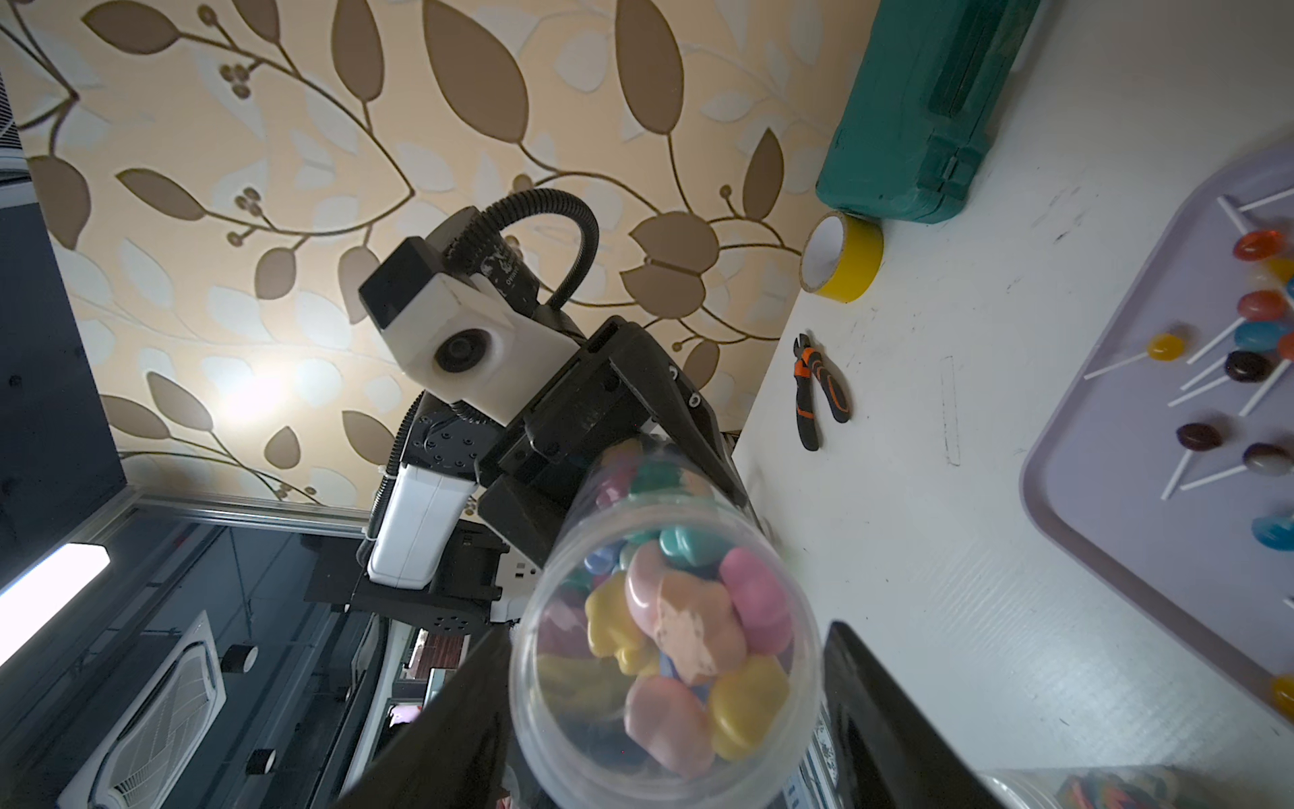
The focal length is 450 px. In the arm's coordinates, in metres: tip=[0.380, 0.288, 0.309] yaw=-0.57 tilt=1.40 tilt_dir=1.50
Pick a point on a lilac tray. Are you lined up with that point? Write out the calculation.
Lilac tray: pixel (1179, 554)
Spot straight below the gripper: right of the picture
Offset right in the picture ≈ -0.032 m
Offset up in the picture ≈ 0.056 m
Picture right, in the arm's axes = (cos(yaw), sin(yaw)) = (cos(-0.57), sin(-0.57)) = (0.842, -0.540)
Picture up, in the arm's axes = (-sin(yaw), cos(yaw)) = (0.540, 0.842)
Move = offset right * picture right + offset up * picture up = -0.032 * (0.842, -0.540) + 0.056 * (0.540, 0.842) = (0.003, 0.064) m
Goal = tip + move = (0.380, 0.288) + (0.003, 0.064) = (0.383, 0.352) m
Distance to move = sqrt(0.003^2 + 0.064^2) = 0.064 m
Lined up (within 0.02 m)? 0.064 >= 0.02, so no
